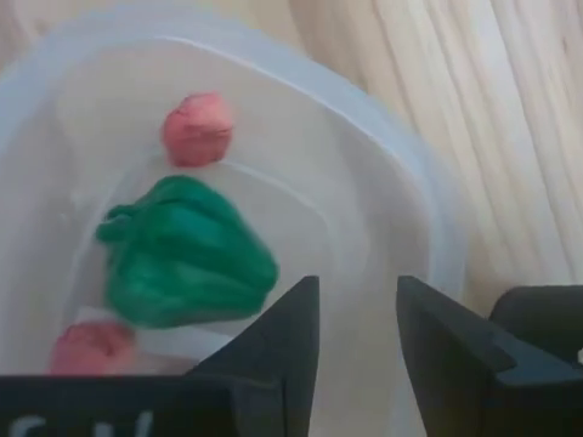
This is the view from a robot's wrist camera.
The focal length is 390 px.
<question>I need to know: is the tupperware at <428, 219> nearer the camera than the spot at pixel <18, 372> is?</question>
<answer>No</answer>
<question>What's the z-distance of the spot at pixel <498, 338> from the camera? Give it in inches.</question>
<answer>2.6 in</answer>
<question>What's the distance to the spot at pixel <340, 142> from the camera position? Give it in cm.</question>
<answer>19.7 cm</answer>
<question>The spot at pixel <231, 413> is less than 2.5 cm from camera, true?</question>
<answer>No</answer>
